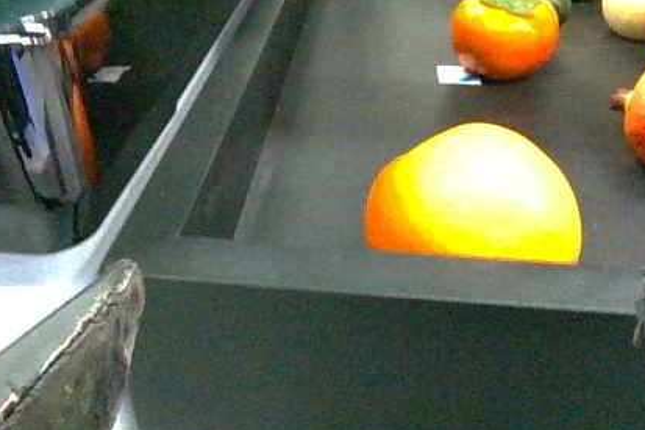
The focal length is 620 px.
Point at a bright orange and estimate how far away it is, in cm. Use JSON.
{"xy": [475, 191], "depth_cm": 23.8}
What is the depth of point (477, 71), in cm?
51.5
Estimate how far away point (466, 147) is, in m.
0.257
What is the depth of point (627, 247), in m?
0.324
